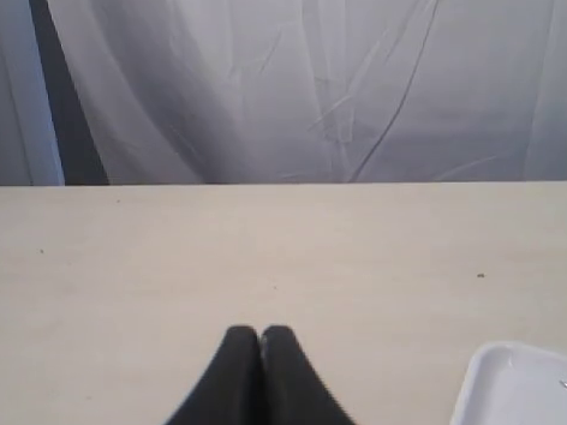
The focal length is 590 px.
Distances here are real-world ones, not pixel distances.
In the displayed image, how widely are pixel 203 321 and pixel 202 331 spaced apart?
14 millimetres

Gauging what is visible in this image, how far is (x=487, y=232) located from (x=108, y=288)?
1.210 feet

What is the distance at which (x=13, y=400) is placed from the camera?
39.7cm

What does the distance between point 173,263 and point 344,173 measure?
38.1 centimetres

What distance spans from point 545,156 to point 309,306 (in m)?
0.507

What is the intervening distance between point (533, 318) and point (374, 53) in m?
0.422

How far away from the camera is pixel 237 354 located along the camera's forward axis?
0.101 metres

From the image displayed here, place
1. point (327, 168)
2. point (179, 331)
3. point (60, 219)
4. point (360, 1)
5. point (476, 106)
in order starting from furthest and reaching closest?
1. point (327, 168)
2. point (476, 106)
3. point (360, 1)
4. point (60, 219)
5. point (179, 331)

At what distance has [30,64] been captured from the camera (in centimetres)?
99.8

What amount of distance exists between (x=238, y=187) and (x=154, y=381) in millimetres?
327

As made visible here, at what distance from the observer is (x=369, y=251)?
22.41 inches

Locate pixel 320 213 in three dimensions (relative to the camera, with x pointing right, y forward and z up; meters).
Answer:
(0.039, 0.641, -0.001)

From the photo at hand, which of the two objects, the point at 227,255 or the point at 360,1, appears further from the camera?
the point at 360,1

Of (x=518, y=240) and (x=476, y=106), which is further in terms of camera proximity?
(x=476, y=106)

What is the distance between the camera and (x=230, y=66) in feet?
2.636

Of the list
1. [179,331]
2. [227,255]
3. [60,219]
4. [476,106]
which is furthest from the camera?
[476,106]

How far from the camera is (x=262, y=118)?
833 mm

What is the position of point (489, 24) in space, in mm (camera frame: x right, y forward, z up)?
(254, 749, 233)

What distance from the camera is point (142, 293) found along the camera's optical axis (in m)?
0.506

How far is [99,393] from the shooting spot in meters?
0.402

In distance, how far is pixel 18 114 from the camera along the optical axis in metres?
1.058

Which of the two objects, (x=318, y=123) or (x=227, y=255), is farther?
(x=318, y=123)

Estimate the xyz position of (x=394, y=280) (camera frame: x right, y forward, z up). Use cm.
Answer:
(9.7, 52.5, -6.0)
